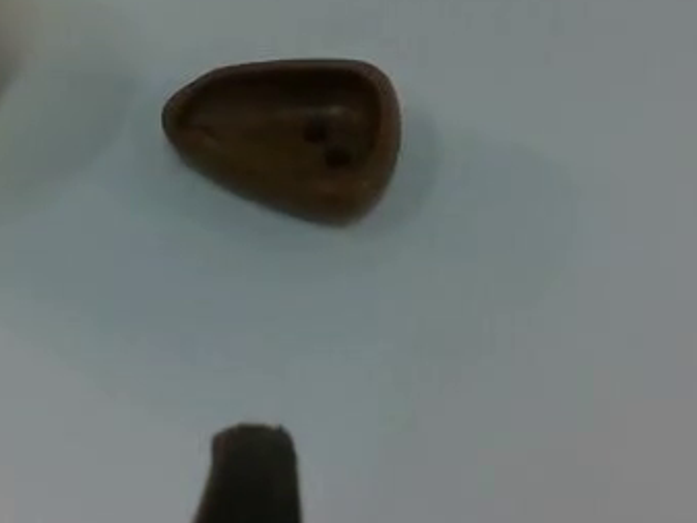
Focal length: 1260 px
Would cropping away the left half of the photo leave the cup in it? no
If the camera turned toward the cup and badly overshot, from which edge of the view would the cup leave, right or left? right
